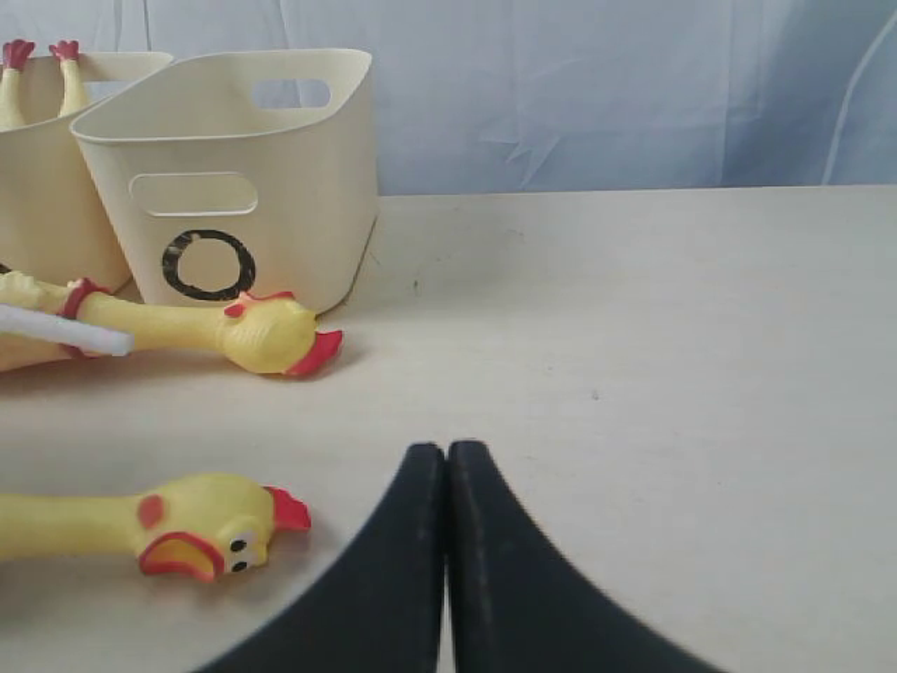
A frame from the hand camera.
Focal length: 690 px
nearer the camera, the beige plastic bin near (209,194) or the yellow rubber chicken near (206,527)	the yellow rubber chicken
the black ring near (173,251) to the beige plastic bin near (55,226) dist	10.1 centimetres
